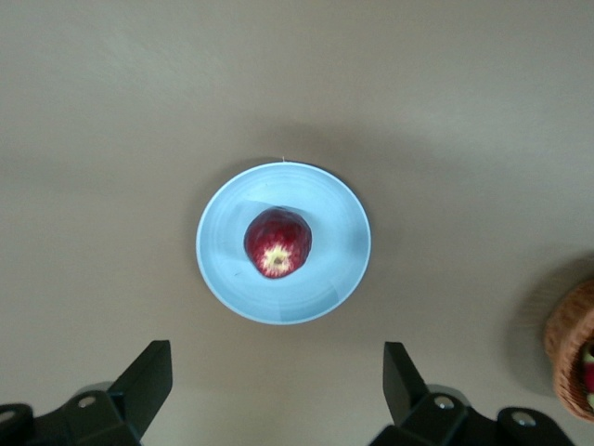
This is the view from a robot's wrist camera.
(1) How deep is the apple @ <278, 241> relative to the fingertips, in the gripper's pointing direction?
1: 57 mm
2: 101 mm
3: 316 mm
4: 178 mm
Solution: 4
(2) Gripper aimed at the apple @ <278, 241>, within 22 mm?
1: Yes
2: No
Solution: 2
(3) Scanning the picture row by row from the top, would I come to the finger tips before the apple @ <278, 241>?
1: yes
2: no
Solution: 2
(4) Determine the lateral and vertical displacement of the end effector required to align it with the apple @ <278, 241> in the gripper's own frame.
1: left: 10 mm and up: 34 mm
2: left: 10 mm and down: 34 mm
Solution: 1
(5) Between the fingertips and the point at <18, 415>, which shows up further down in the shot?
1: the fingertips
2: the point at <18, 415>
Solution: 2
